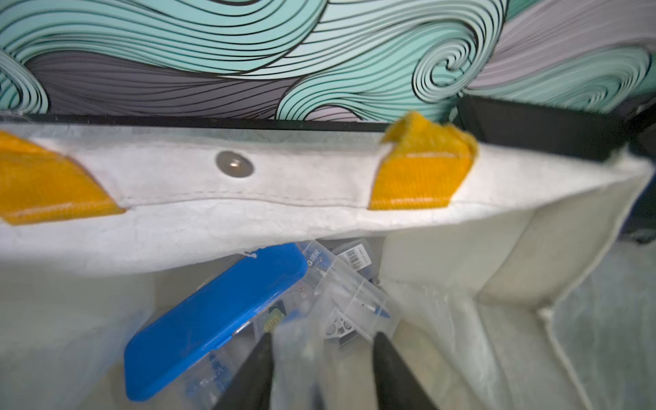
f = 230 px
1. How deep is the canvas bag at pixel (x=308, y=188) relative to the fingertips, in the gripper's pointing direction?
around 2.4 cm
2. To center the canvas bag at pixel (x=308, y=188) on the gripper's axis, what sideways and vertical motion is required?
0.6 cm left, then 5.3 cm up
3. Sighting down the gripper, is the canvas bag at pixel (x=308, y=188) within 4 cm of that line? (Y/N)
N
